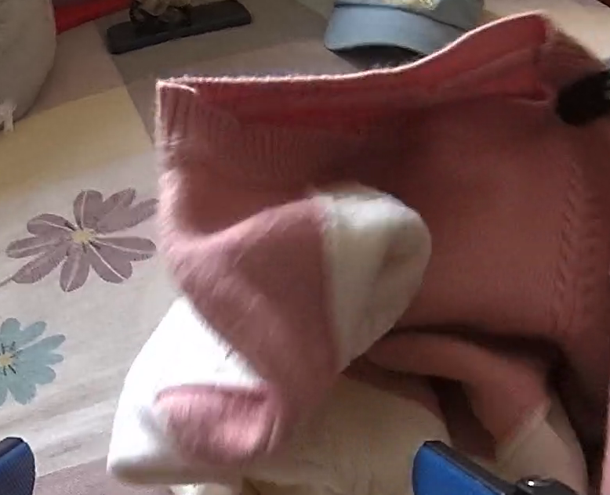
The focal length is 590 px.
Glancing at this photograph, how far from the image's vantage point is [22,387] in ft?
0.934

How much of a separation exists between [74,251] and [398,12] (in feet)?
1.311

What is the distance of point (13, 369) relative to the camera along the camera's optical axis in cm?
29.3

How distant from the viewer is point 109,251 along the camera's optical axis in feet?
1.174

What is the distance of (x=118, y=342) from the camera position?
30.7 cm

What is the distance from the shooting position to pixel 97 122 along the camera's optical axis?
0.475 m

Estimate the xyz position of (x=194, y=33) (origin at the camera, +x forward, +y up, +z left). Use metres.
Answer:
(0.602, 0.237, 0.114)

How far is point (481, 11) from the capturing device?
0.626m

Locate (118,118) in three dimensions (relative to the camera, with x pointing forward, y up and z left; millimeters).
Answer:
(477, 114, 158)

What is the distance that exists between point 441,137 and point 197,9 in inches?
20.05

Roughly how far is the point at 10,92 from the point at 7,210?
146 millimetres

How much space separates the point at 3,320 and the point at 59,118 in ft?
0.779

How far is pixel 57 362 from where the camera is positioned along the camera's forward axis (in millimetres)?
296

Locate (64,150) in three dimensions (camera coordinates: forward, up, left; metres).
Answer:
(0.447, 0.083, 0.195)

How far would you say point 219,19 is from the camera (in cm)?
61.2

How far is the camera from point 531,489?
0.089m

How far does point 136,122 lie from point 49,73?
17.3 centimetres

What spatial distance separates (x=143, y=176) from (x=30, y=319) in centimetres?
14.4
